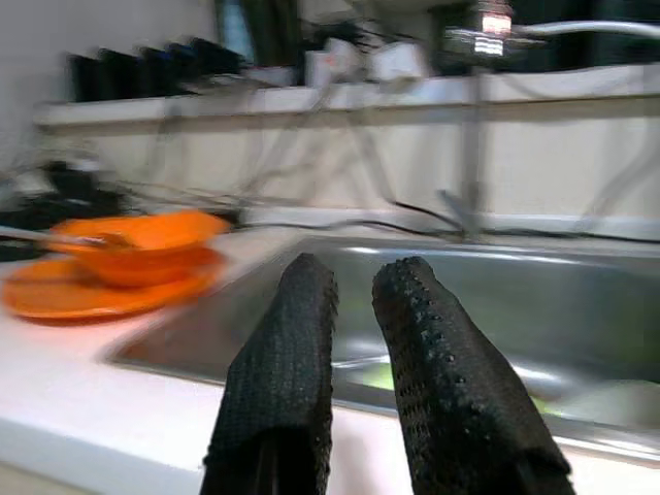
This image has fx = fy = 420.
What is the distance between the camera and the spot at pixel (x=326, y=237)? The depth is 66.1 cm.
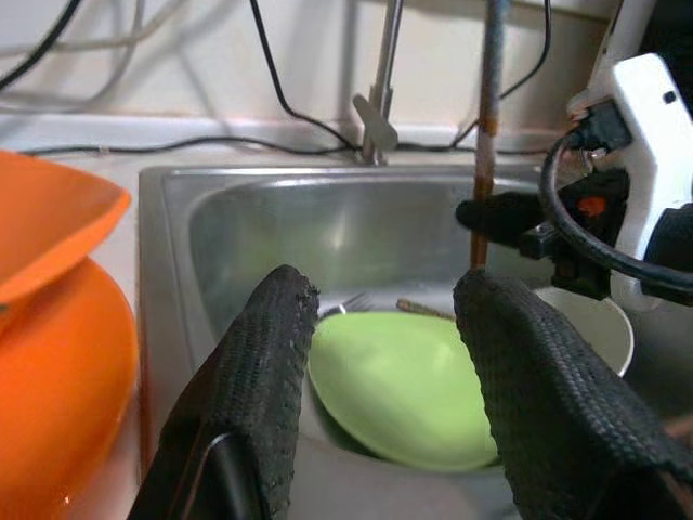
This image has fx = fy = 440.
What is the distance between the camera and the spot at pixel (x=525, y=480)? The depth is 7.0 cm.
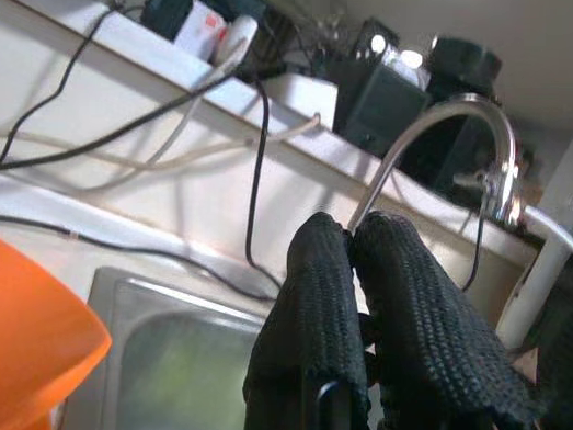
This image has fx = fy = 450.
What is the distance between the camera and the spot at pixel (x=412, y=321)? The depth is 6.3 cm.
